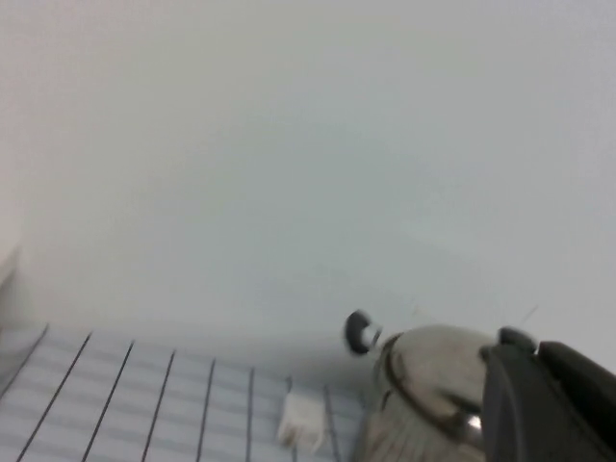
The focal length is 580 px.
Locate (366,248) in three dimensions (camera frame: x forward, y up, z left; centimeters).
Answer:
(70.7, -1.2, -7.5)

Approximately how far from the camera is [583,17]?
2.056ft

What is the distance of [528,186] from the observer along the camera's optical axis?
2.269 ft

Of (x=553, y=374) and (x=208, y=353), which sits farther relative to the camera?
(x=208, y=353)

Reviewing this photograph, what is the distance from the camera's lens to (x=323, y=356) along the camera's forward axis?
75.6 centimetres

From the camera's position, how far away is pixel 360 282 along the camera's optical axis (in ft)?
2.375

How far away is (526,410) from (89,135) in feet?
2.029

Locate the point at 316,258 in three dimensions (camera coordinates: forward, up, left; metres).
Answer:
(0.706, -0.023, -0.014)

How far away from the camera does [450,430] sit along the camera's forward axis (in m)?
0.506

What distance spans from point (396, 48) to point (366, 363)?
1.287 ft

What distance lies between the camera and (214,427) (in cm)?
61.1

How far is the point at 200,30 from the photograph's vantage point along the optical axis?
59.7 cm

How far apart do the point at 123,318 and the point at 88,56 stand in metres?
0.305

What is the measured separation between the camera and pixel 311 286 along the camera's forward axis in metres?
0.721

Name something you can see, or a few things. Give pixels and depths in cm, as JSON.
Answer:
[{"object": "pot", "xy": [409, 419], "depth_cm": 53.0}]

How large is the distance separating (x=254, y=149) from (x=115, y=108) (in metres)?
0.152

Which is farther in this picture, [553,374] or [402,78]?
[402,78]

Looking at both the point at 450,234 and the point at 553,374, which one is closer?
the point at 553,374
